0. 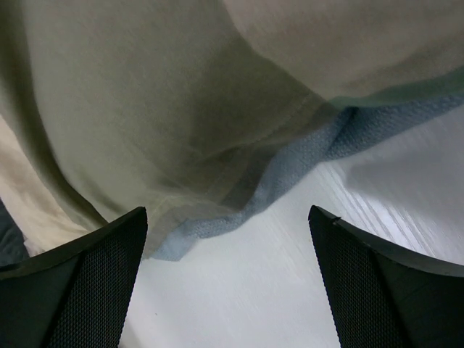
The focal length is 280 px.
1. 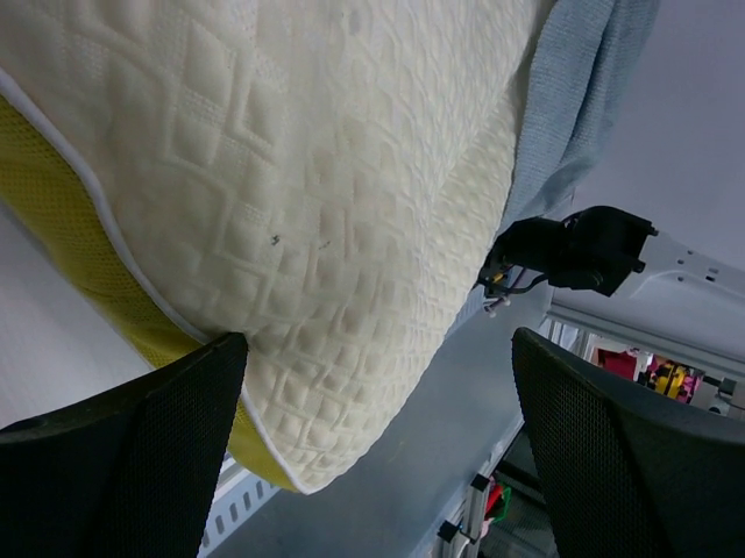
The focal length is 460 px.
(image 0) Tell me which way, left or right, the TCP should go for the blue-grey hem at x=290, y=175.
Right
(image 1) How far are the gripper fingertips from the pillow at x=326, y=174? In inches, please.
2.1 inches
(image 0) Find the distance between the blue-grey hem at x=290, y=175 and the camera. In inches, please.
6.0 inches
